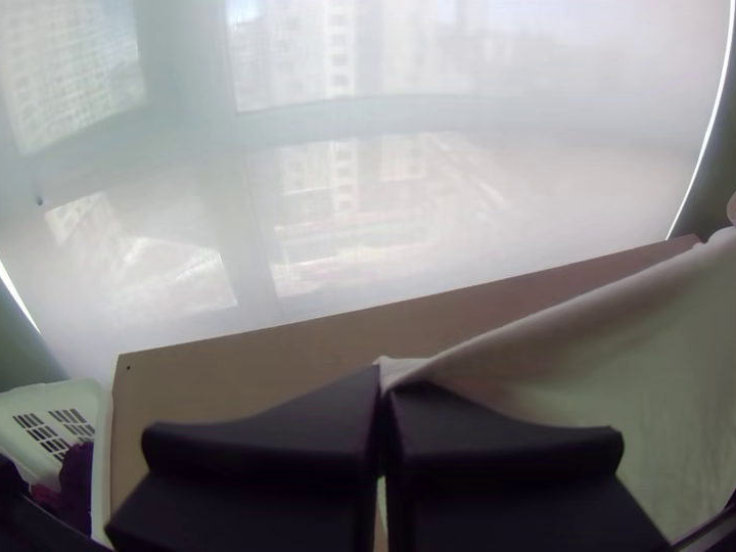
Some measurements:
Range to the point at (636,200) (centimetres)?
About 74.3 cm
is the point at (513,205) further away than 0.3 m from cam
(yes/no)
Yes
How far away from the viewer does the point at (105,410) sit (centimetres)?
About 32.3 cm
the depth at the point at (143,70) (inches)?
About 13.9 in
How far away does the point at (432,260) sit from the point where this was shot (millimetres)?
About 707 mm
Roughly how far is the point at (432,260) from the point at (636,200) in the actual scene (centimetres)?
About 62.4 cm
